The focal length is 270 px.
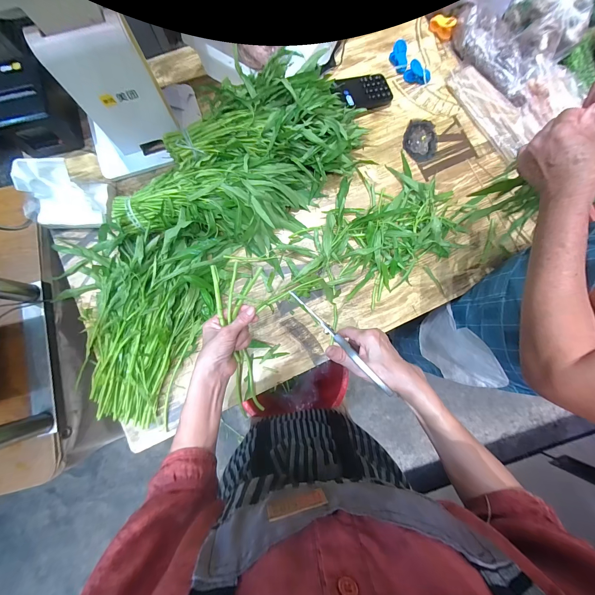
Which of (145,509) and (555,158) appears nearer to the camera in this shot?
(145,509)

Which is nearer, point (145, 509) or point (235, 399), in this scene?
point (145, 509)

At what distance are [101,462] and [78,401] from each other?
79.1 cm

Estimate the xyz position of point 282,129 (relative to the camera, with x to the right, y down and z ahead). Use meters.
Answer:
(-0.029, -0.319, 0.513)

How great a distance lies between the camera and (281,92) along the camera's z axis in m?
0.490

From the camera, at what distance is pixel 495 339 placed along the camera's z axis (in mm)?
468

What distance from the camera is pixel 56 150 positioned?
0.562 metres

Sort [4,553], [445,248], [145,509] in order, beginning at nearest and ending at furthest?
[145,509]
[445,248]
[4,553]

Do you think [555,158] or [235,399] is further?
[235,399]

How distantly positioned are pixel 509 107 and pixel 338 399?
0.864 meters

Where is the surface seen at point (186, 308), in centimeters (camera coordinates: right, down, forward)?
(-20.7, 2.1, 50.4)

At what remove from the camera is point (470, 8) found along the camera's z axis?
0.578 metres

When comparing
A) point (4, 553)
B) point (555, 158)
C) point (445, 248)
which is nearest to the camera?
point (555, 158)

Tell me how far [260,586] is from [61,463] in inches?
20.95

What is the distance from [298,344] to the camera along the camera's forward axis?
0.549 meters

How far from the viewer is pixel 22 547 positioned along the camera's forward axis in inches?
40.49

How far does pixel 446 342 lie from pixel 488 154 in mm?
426

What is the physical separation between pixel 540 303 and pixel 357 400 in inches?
38.93

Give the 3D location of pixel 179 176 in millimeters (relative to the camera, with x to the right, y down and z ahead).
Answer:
(-218, -224, 499)

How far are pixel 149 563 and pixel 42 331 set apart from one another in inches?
19.43

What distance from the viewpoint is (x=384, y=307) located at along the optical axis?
0.563 m

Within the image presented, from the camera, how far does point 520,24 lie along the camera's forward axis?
0.578 m

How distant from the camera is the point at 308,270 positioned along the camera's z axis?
0.542 m
